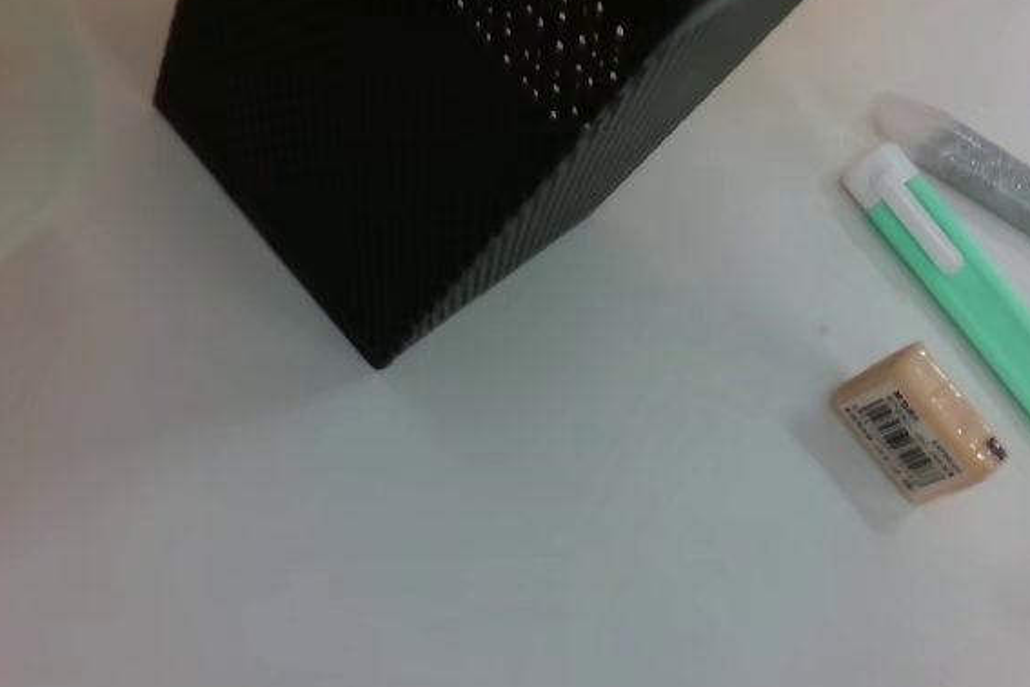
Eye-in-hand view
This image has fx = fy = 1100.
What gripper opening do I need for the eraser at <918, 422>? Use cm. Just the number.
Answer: 3.3
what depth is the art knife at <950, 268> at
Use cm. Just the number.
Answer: 27.8
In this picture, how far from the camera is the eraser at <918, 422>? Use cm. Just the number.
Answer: 24.4
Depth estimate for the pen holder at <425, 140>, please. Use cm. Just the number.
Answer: 16.9
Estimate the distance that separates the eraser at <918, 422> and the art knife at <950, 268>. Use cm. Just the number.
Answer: 5.6
